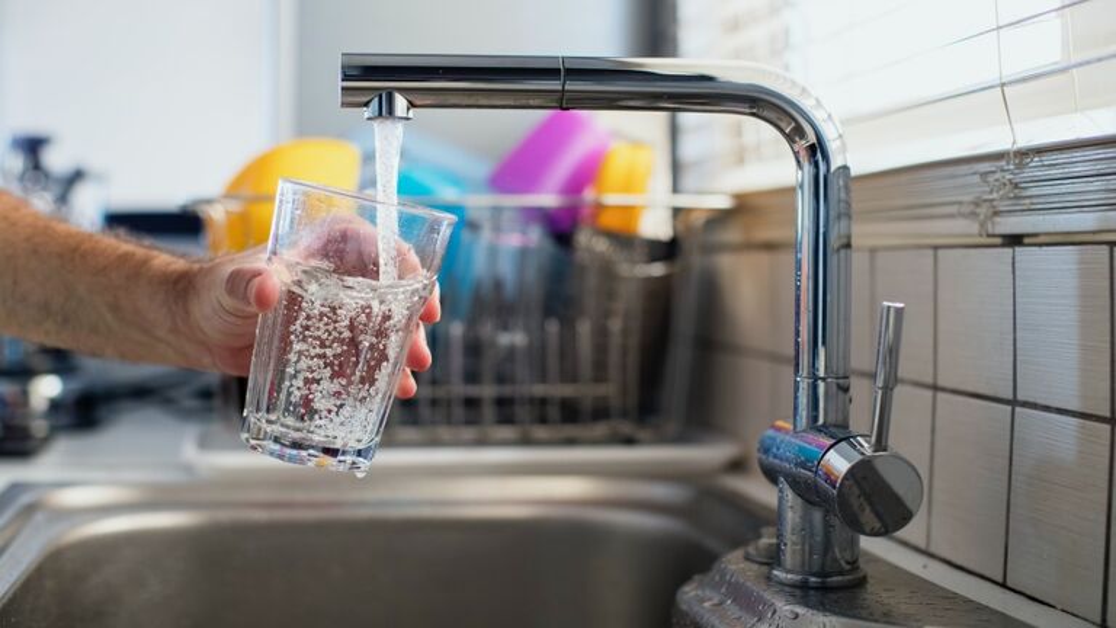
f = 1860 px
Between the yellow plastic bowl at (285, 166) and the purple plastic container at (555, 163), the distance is 21 centimeters.
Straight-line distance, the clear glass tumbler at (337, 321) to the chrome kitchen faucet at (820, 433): 24 centimeters.
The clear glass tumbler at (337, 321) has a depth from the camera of 90 centimeters.
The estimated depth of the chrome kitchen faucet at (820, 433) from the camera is 92 centimeters.
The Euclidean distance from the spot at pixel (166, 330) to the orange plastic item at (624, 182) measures 38 centimeters.
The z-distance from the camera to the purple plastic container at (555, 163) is 138 centimeters.
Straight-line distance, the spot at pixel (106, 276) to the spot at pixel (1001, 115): 53 centimeters.
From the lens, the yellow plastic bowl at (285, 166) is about 127 centimeters away.
